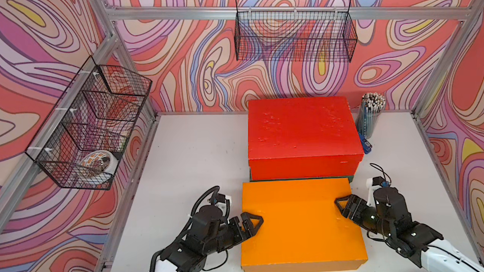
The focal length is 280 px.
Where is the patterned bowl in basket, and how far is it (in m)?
(97, 166), 0.709 m
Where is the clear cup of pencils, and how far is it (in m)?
(372, 105), 1.001 m
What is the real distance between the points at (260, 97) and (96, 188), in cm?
71.5
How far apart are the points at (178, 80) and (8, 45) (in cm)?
57.9
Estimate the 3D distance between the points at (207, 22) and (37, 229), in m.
0.763
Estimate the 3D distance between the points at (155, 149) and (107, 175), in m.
0.467
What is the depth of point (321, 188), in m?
0.860
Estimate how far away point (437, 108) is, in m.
1.132
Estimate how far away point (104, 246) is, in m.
0.914
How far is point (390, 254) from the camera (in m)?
0.847
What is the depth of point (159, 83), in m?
1.141
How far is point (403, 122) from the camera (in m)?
1.219
